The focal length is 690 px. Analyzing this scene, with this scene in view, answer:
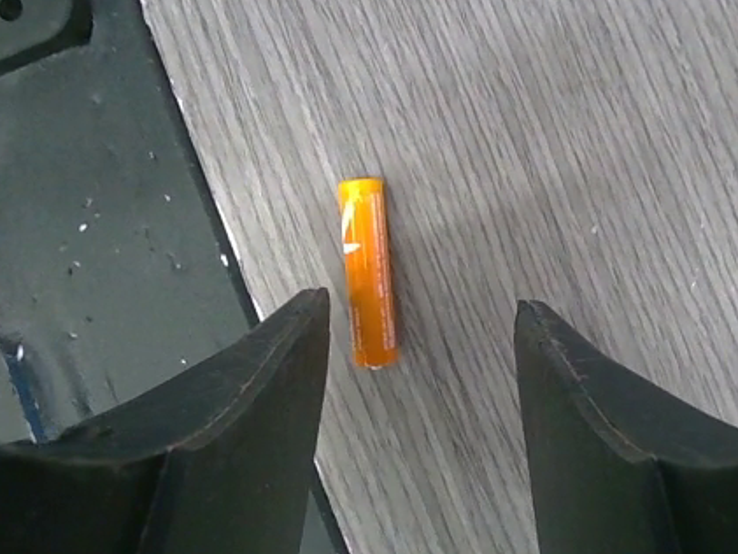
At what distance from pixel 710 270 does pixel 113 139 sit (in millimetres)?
145

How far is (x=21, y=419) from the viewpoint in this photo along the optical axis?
0.582ft

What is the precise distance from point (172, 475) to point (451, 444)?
0.360ft

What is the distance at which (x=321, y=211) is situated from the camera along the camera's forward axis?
0.17m

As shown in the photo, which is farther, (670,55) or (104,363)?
(104,363)

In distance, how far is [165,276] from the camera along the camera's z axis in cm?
17.1

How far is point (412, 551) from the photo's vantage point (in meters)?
0.17

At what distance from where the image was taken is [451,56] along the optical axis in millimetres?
157

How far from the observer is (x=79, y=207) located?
0.564 feet

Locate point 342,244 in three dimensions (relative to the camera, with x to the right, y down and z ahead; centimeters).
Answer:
(-0.6, -0.8, 16.4)

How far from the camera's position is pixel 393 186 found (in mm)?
162

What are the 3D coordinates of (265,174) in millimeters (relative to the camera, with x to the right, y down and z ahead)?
(-24, -25, 166)

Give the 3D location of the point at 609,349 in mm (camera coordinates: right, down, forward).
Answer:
(56, 17, 158)

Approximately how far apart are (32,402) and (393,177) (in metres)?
0.10

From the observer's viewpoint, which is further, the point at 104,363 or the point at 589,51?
the point at 104,363

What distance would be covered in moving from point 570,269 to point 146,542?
120 millimetres

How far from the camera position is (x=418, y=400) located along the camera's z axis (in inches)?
6.50

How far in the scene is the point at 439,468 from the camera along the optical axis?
0.17 metres

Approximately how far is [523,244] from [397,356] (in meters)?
0.04

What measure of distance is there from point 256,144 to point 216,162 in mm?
11
